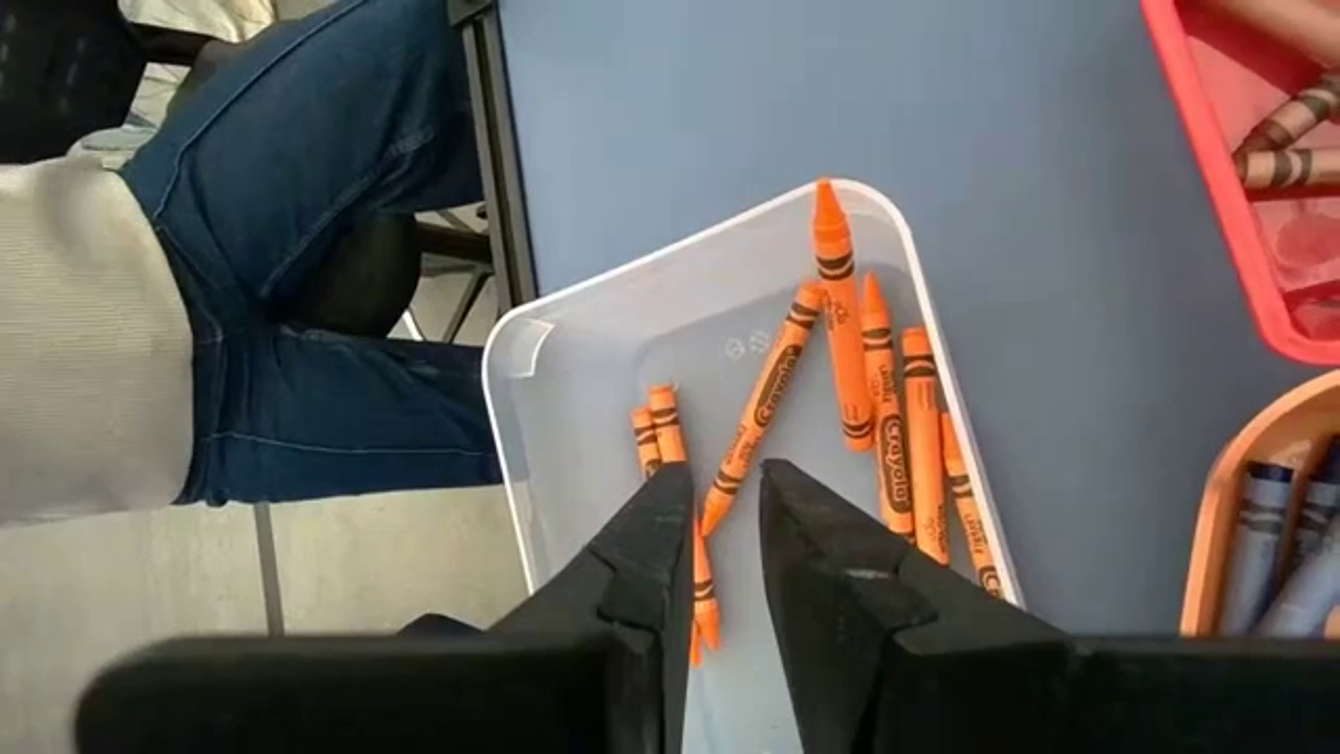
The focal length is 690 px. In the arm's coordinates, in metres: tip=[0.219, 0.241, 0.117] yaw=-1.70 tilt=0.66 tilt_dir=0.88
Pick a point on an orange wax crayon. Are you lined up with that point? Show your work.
Orange wax crayon: at (834, 260)
Spot straight below the gripper: (903, 432)
Offset right in the image ≈ -0.004 m
Offset up in the image ≈ 0.044 m
Image right, in the arm's axes = (cos(yaw), sin(yaw)) = (cos(-1.70), sin(-1.70)) = (-0.129, -0.992)
Image up, in the arm's axes = (-sin(yaw), cos(yaw)) = (0.992, -0.129)
Move = offset right * image right + offset up * image up = -0.004 * (-0.129, -0.992) + 0.044 * (0.992, -0.129) = (0.044, -0.002) m
Target = tip + move = (0.219, 0.241) + (0.044, -0.002) = (0.263, 0.239) m
Distance to move = sqrt(0.044^2 + (-0.002)^2) = 0.044 m
Lined up (within 0.02 m)? 0.044 >= 0.02, so no
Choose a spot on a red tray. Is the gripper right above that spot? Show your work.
Red tray: at (1236, 74)
Spot straight below the gripper: (903, 432)
Offset right in the image ≈ 0.076 m
Offset up in the image ≈ 0.092 m
Image right, in the arm's axes = (cos(yaw), sin(yaw)) = (cos(-1.70), sin(-1.70)) = (-0.129, -0.992)
Image up, in the arm's axes = (-sin(yaw), cos(yaw)) = (0.992, -0.129)
Move = offset right * image right + offset up * image up = 0.076 * (-0.129, -0.992) + 0.092 * (0.992, -0.129) = (0.081, -0.087) m
Target = tip + move = (0.219, 0.241) + (0.081, -0.087) = (0.300, 0.154) m
Distance to move = sqrt(0.081^2 + (-0.087)^2) = 0.119 m
Lined up (within 0.02 m)? 0.119 >= 0.02, so no
